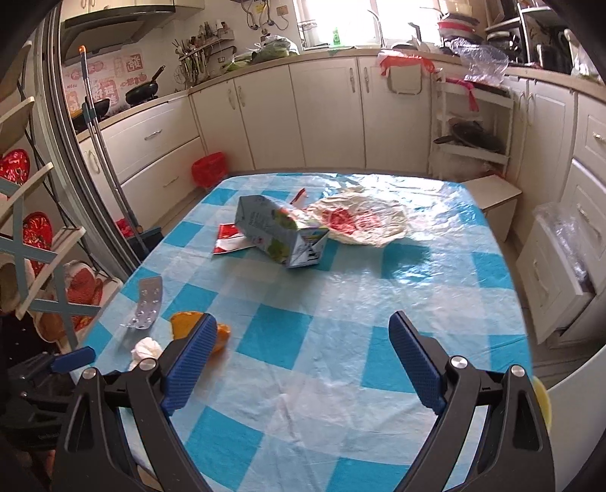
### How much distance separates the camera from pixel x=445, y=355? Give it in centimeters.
Approx. 7.2 cm

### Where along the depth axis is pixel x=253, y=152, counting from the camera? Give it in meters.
Approx. 1.411 m

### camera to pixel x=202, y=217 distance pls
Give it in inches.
Approx. 14.8 in

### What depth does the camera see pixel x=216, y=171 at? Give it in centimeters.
Approx. 137.3 cm

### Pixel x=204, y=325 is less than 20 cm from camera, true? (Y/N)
Y

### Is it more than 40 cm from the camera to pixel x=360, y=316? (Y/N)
N

